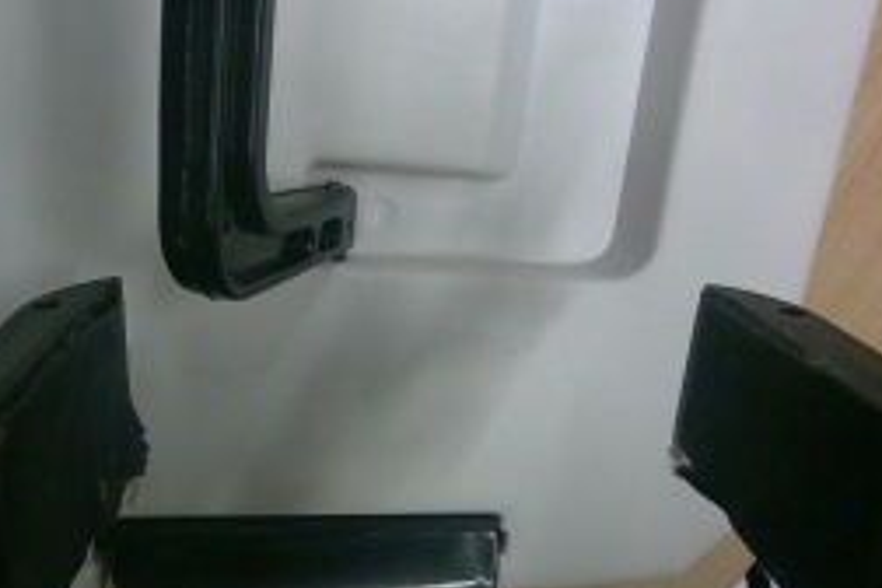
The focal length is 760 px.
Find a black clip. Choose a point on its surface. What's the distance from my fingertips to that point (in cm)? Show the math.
Where the fingertips would meet: pixel (401, 355), depth ≈ 11.4 cm
Black clip: pixel (302, 572), depth ≈ 13.3 cm
Ahead = object depth − fingertip depth = 13.3 − 11.4 = 1.9 cm
Right of the fingertips ≈ -1.5 cm
Down from the fingertips ≈ 3.9 cm
Total distance = √(ahead² + right² + down²) = √(1.9² + (-1.5)² + 3.9²) = 4.6 cm
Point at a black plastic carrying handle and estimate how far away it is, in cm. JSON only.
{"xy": [218, 96], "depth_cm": 7.2}
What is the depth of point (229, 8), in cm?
7.0
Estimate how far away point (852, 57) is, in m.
0.125
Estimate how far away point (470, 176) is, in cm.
12.6
